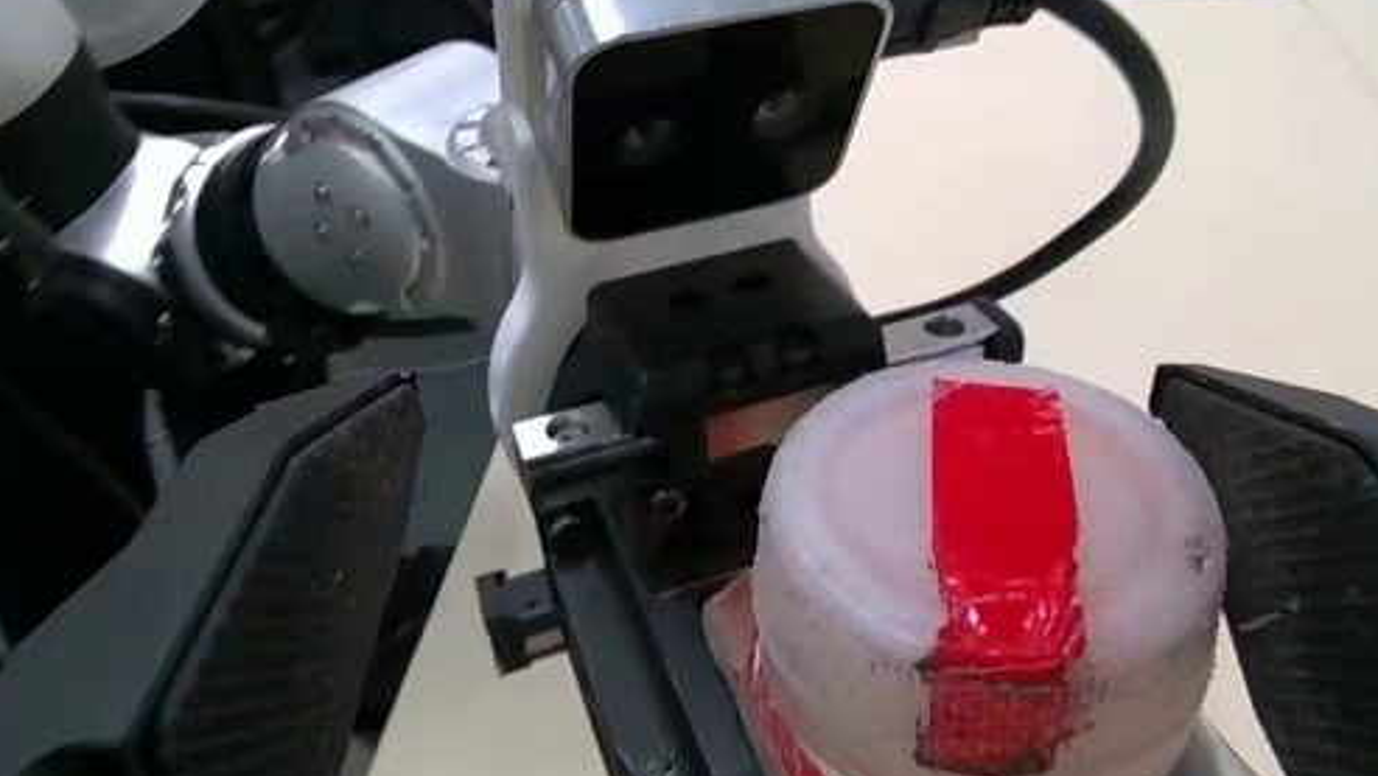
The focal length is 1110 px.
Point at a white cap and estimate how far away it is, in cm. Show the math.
Pixel: (850, 606)
Opposite edges: (756, 566), (1214, 632)
Apparent size = √((1214 - 756)² + (632 - 566)²) = 463 px
Physical size ≈ 3.7 cm
Depth = focal length · physical size / apparent size = 1110 · 3.7 / 463 = 8.9 cm
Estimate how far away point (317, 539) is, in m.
0.076
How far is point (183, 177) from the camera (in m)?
0.329
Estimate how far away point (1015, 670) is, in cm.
8.1
